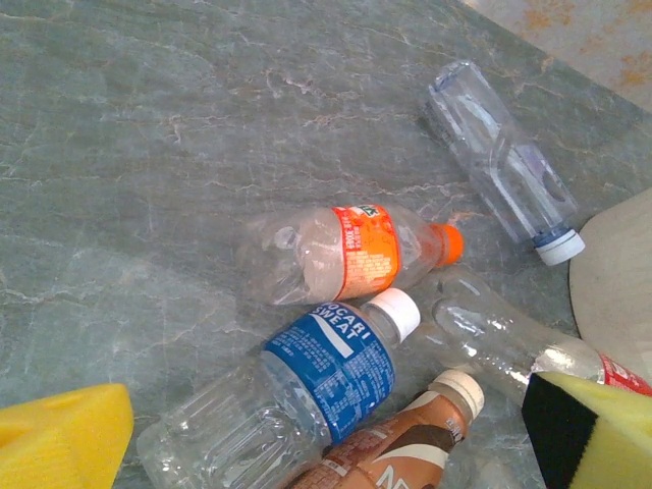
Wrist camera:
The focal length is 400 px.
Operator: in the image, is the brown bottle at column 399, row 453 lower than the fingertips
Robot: yep
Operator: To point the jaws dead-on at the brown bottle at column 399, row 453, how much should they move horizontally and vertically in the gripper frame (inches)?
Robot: 1.5 inches right / 4.4 inches down
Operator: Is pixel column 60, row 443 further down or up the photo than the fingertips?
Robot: down
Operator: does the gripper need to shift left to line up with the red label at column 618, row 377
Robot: nope
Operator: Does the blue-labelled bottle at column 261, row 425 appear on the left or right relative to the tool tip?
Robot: left
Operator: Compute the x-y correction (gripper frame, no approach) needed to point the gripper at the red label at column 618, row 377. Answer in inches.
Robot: 7.4 inches right / 4.5 inches down
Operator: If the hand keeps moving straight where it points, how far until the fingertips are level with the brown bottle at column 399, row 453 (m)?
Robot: 0.068 meters
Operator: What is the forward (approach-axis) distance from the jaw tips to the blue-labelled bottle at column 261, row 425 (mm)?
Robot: 55 millimeters
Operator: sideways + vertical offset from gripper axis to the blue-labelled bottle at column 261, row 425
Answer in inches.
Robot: 1.1 inches left / 3.0 inches down
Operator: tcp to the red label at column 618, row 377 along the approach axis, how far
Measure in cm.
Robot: 12.6 centimeters
